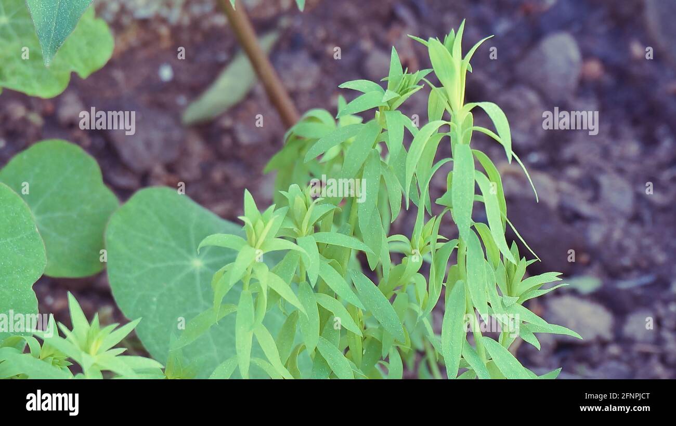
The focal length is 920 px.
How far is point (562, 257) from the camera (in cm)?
50.6
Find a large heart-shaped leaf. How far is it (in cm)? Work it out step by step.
Location: (171, 273)
Opposite edges: (137, 193), (215, 367)
Size in pixels = √((215 - 137)² + (367 - 193)²) = 191 px
True size ≈ 8.2 cm
Depth = focal length · true size / size in pixels = 920 · 8.2 / 191 = 39.5 cm
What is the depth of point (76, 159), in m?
0.42
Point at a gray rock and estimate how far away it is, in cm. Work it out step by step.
Location: (148, 140)
Opposite edges: (117, 152), (182, 128)
Size in pixels = √((182 - 117)² + (152 - 128)²) = 69 px
True size ≈ 4.1 cm
Depth = focal length · true size / size in pixels = 920 · 4.1 / 69 = 54.7 cm
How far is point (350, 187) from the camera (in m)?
0.32
